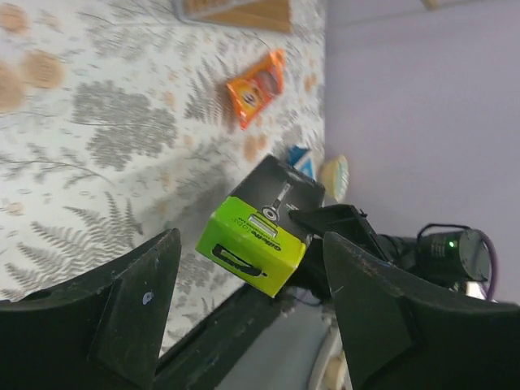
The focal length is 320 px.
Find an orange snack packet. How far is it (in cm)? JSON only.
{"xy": [253, 89], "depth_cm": 49.4}
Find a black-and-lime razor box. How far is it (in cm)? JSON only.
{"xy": [252, 237], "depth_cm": 31.2}
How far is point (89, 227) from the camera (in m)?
0.31
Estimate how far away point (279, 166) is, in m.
0.44
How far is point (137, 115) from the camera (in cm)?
34.7
